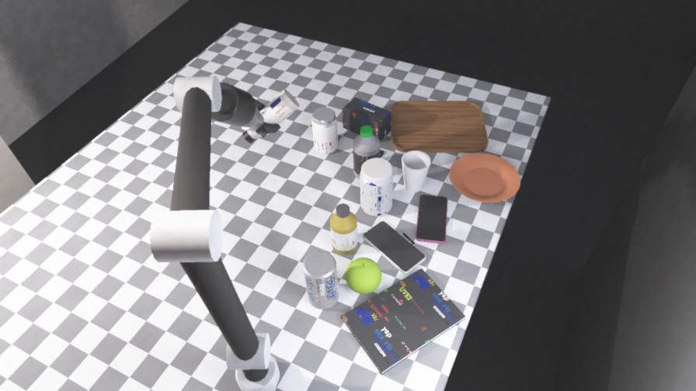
The z-distance from the camera to the bottle near 343,230 is 42 in.
The z-distance from the camera to the jar near 376,186 is 45 in.
The z-distance from the camera to the tray near 438,126 is 56 in.
The z-distance from the camera to the plate near 485,178 is 51 in.
